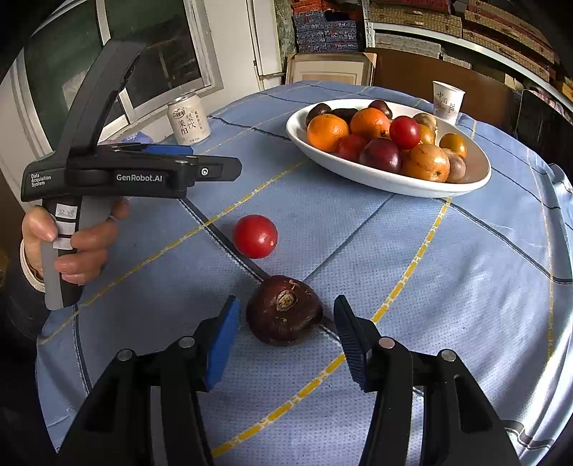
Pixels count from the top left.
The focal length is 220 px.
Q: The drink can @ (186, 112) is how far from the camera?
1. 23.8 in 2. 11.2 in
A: 2
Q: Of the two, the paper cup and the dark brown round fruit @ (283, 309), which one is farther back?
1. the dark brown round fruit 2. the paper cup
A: 2
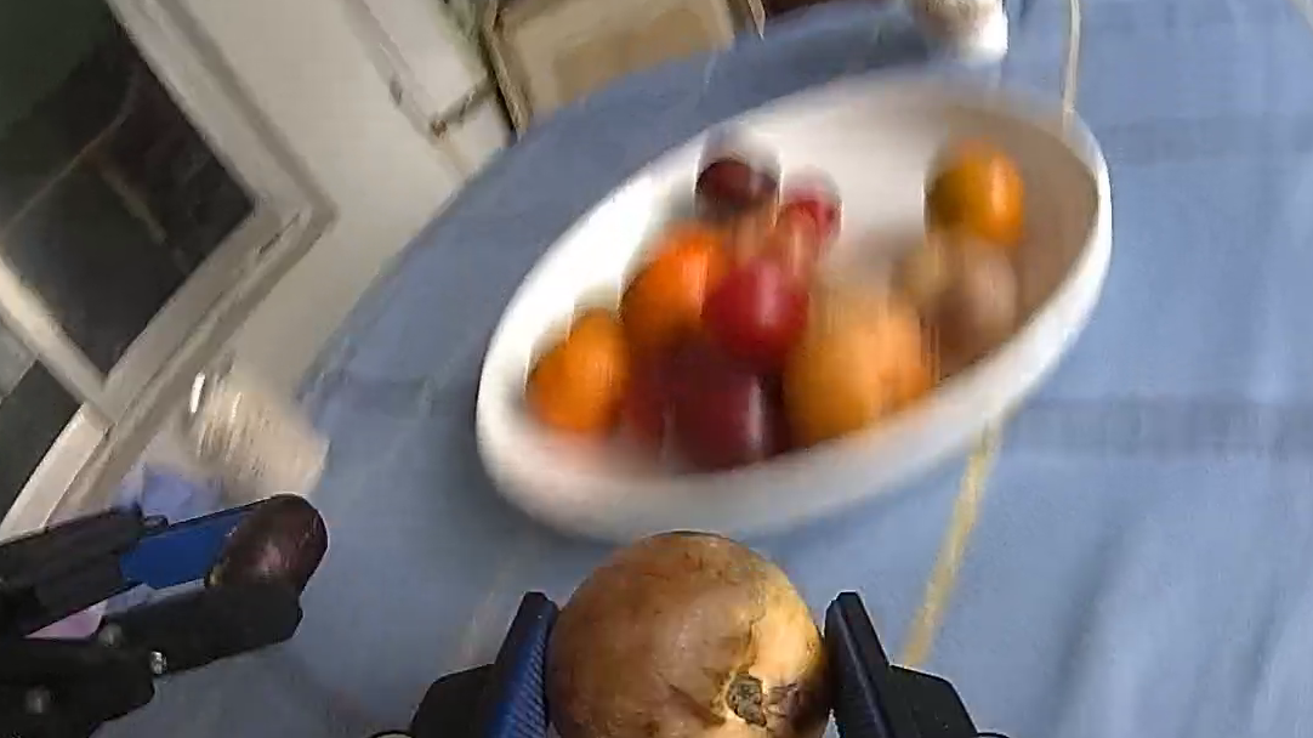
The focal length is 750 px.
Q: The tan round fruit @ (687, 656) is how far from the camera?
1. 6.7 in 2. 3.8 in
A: 2
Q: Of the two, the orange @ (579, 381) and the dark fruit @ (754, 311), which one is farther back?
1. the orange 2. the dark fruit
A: 1
